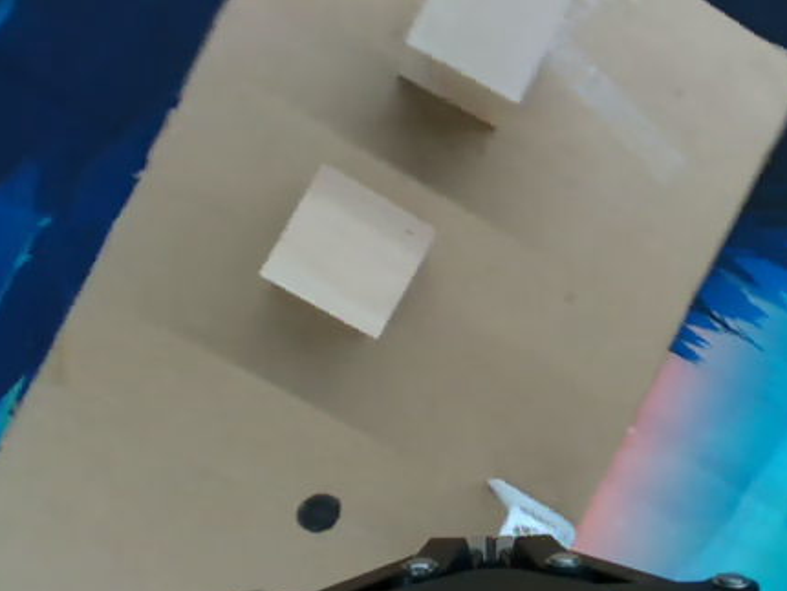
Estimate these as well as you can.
Prompt: teleop here, will the pale block at <354, 244> fit between the pads at 2.4 cm open? Answer in JSON.
Response: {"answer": false}

Prompt: depth of the pale block at <354, 244>
Use cm. Answer in JSON.
Response: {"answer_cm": 37.8}

